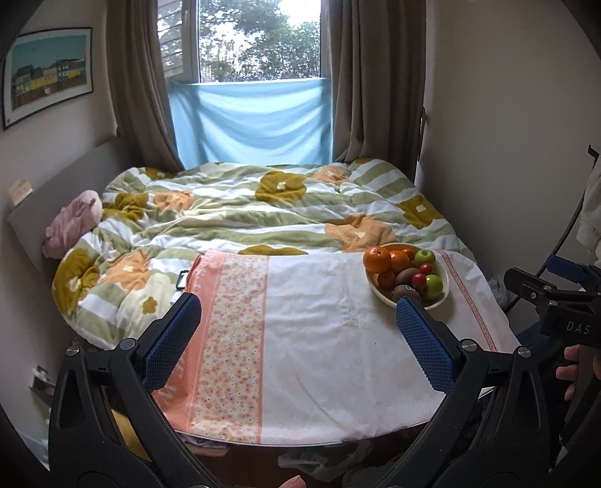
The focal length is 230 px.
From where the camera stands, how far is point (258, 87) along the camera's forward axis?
132.5 centimetres

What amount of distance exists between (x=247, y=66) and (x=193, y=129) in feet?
1.94

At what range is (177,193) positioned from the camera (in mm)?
1110

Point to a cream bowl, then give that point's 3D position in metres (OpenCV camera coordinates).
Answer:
[443,294], at (0.298, 0.134, 0.400)

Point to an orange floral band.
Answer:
(229, 338)

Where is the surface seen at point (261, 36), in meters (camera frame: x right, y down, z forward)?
(-0.251, -1.293, 1.127)

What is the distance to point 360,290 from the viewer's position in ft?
1.51

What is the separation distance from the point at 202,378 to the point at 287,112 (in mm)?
1564

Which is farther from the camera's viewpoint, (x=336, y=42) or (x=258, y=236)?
(x=336, y=42)

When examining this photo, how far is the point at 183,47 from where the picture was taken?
1.07 metres

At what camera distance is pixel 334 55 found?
1054 mm

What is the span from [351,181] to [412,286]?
0.97 meters

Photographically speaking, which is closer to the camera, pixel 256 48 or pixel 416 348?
pixel 416 348

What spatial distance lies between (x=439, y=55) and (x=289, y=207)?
132.4 centimetres

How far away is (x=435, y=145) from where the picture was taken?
121.4cm

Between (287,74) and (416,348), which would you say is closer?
(416,348)

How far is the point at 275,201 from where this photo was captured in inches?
41.85

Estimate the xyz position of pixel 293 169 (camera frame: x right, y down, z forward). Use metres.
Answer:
(-0.037, -0.376, 1.395)

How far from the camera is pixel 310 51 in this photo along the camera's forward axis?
1222mm
